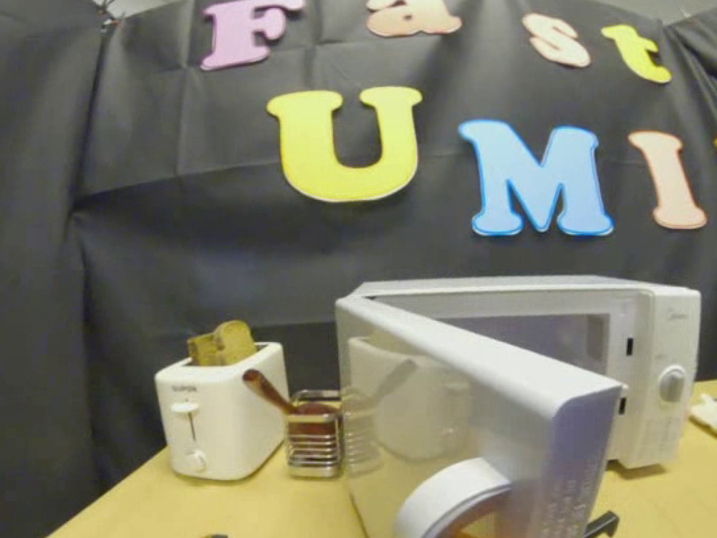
Find the distance between the white toaster at (209, 416) and the camera. Tell me briefly.
=> Depth: 483 mm.
Find the distance between the spot at pixel (158, 184) and the camera. Tell me briefly.
=> Depth: 882 mm.
Find the distance between the white microwave at (636, 349) and the camera. Tell me briefly.
=> Depth: 434 mm.
Find the distance between the spot at pixel (497, 242) and the camera. Tell me briefly.
=> Depth: 907 mm.
Find the distance between the utensil rack at (311, 434) and the camera. Tell me briefly.
=> Depth: 521 mm.
